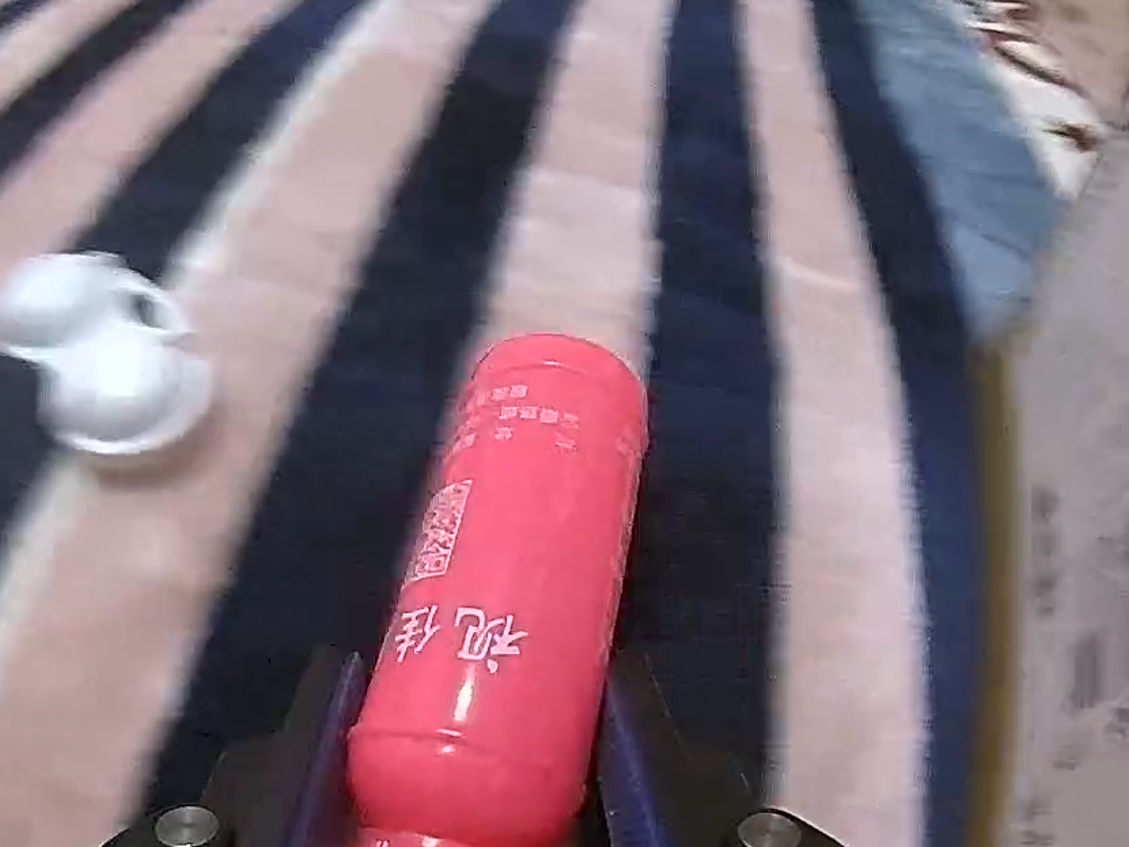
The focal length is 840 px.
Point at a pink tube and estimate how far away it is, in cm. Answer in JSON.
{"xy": [469, 752], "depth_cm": 9.7}
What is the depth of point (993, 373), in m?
0.169
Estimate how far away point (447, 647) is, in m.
0.105
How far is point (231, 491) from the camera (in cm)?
15.2
